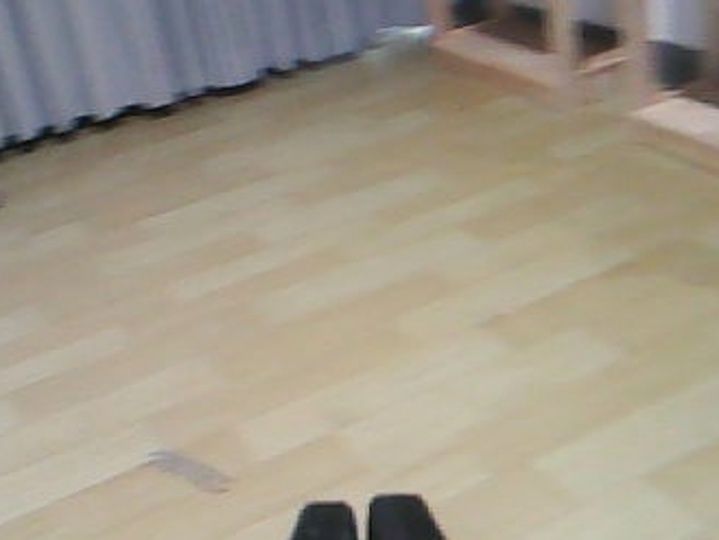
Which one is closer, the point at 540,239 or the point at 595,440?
the point at 595,440

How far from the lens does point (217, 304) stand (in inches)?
85.06

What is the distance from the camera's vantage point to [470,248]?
223.7cm

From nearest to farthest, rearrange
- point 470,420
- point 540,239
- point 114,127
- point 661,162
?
1. point 470,420
2. point 540,239
3. point 661,162
4. point 114,127

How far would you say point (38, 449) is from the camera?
1.80m

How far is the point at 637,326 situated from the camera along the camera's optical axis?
1886mm

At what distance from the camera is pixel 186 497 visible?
163.7cm

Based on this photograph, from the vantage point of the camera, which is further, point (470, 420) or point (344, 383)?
point (344, 383)

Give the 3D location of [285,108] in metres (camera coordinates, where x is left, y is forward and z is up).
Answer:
(0.216, 3.173, 0.471)

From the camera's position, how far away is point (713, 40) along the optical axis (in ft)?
8.64

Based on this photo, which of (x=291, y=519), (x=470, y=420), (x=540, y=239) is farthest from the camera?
(x=540, y=239)

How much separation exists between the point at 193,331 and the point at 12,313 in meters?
0.44

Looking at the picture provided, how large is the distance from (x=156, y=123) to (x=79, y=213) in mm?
613

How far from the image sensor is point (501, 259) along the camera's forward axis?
2170 mm

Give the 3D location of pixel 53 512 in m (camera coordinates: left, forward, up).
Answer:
(0.467, 1.645, -0.371)

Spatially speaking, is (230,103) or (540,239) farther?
(230,103)

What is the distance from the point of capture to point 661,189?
2347mm

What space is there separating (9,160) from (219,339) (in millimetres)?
1355

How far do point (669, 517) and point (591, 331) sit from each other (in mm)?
489

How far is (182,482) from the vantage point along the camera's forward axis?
1.67 meters

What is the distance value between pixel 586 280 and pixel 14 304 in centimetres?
118.1

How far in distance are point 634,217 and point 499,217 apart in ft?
0.92

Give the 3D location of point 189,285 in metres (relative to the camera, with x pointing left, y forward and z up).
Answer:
(0.356, 2.257, -0.033)
